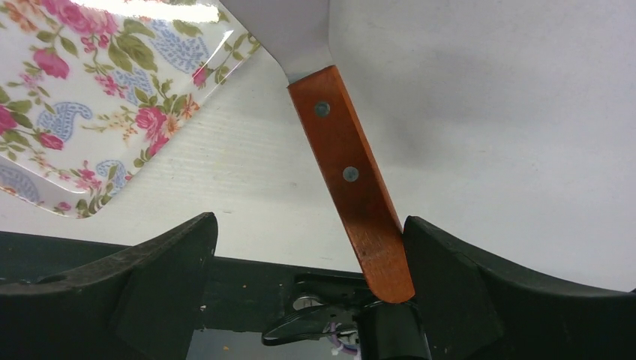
Q1. Based on this wrist cam shot, is the floral tray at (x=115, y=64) left of where the TCP is now? Yes or no?
A1. Yes.

Q2. how far to the spatula from the fingertips
Report lengths in mm. No need to be exact.
A2. 83 millimeters.

Q3. Tool tip moves 40 millimeters along its heading. Still short of the floral tray afterwards? Yes or no?
A3. Yes.

